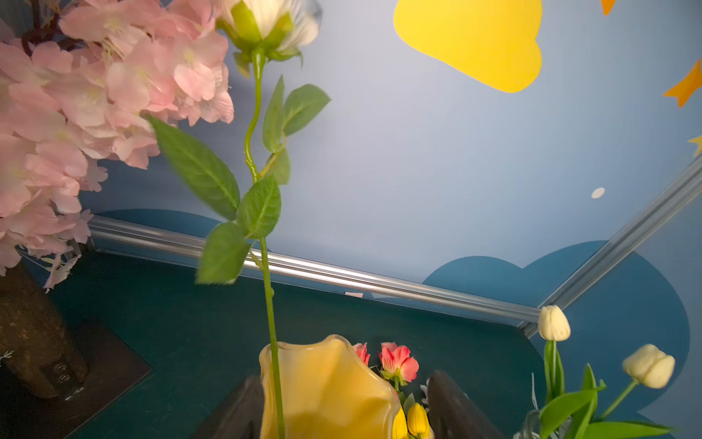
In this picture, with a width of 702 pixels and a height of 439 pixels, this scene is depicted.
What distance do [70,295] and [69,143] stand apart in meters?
0.377

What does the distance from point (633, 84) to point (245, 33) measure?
0.594 metres

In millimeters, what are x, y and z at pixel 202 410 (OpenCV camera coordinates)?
(-206, 234, 349)

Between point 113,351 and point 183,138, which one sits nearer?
point 183,138

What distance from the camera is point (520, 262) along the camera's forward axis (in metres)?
0.634

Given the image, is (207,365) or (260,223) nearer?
(260,223)

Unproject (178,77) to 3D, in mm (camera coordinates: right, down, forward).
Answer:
(-101, -88, 148)

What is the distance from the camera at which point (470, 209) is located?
528 millimetres

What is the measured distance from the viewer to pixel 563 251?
0.618 m

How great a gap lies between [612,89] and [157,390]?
32.57 inches

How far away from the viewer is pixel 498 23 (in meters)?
0.343

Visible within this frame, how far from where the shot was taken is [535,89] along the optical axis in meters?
0.395

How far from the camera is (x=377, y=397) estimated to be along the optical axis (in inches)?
8.75

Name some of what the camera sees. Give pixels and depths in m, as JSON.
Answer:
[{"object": "amber vase", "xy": [327, 387], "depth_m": 0.238}, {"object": "white rose", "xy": [266, 15], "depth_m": 0.151}]

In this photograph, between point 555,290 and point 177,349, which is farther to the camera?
point 555,290

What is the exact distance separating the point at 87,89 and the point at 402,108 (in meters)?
0.366

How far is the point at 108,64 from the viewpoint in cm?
14.6

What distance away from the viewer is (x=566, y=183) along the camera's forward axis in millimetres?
504
